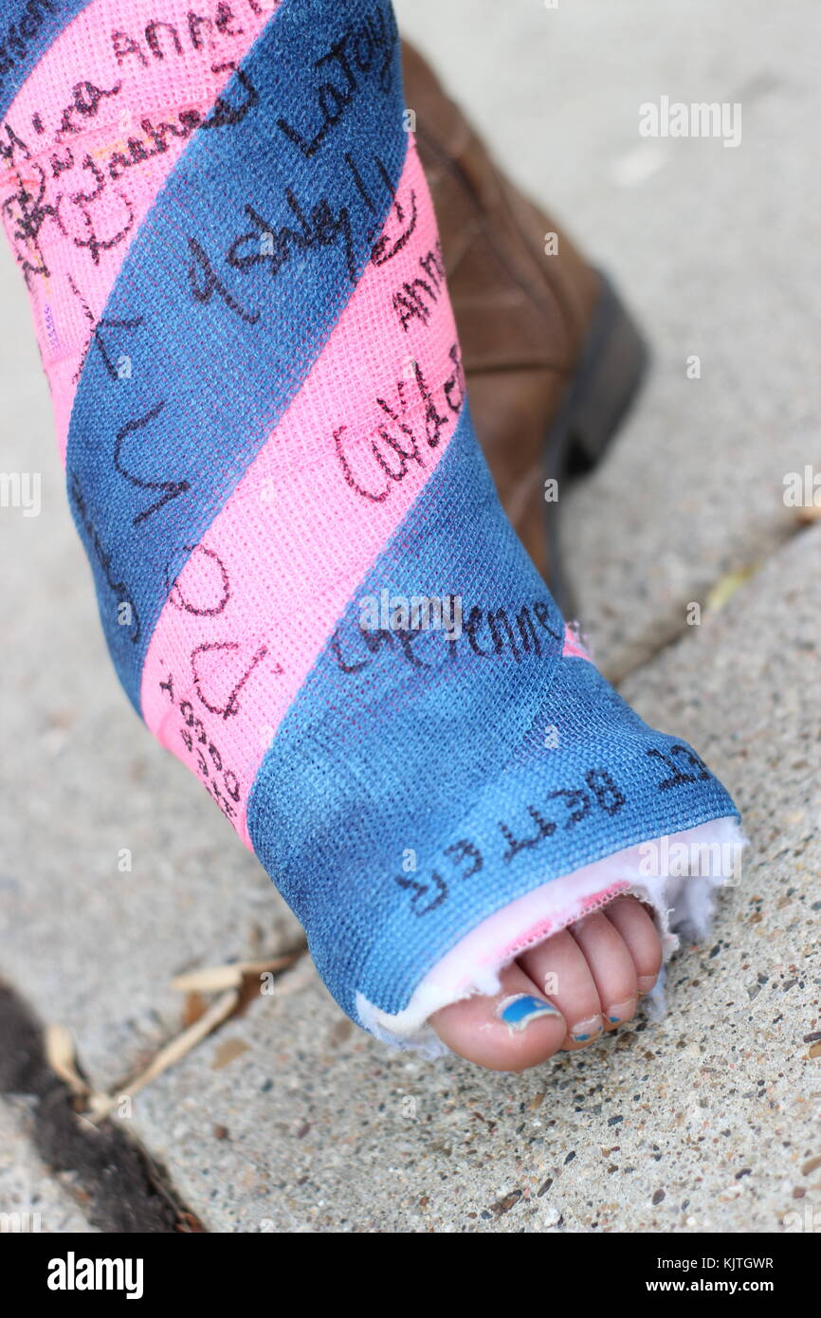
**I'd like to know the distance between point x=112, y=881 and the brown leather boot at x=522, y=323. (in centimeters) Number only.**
22

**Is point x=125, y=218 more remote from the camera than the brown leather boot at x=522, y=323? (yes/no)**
No.

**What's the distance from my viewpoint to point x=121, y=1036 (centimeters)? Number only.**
53

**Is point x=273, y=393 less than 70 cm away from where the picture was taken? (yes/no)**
Yes.

